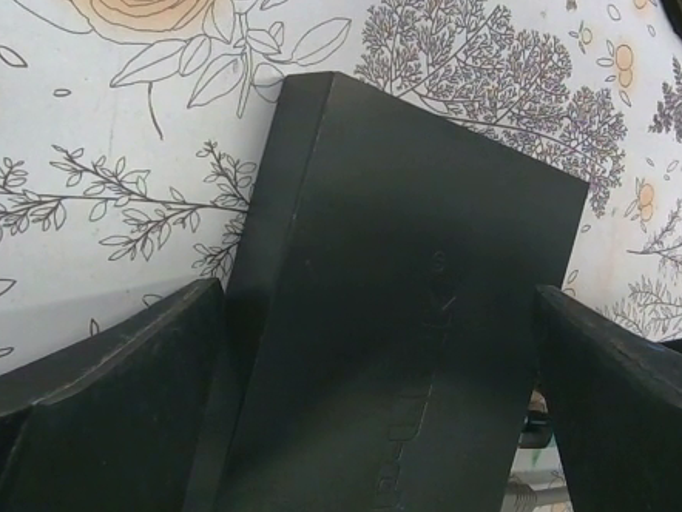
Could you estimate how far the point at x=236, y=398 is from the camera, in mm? 139
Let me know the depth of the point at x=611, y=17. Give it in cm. 21.4
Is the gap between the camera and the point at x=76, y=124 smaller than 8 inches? Yep
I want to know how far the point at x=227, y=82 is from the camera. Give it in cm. 14.6
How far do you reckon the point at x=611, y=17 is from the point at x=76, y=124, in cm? 18.8
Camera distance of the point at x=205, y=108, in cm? 14.5
